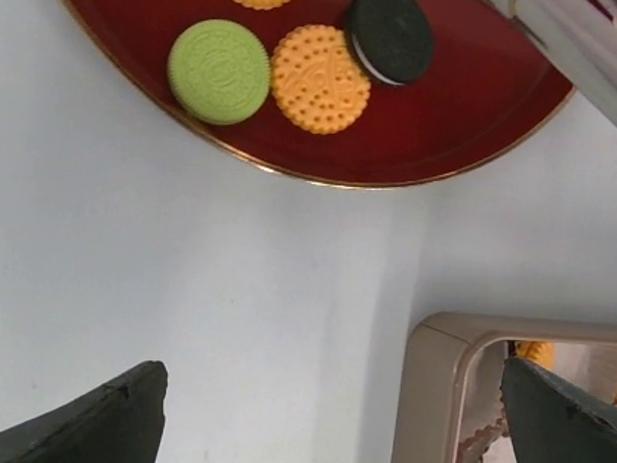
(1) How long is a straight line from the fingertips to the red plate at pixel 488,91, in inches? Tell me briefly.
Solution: 8.4 inches away.
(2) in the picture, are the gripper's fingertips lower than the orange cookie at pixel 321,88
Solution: Yes.
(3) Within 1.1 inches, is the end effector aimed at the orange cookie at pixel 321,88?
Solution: yes
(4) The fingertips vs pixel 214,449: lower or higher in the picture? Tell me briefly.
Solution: In the picture, the fingertips appear higher than pixel 214,449.
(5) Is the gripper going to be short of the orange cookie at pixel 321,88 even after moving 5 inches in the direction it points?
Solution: yes
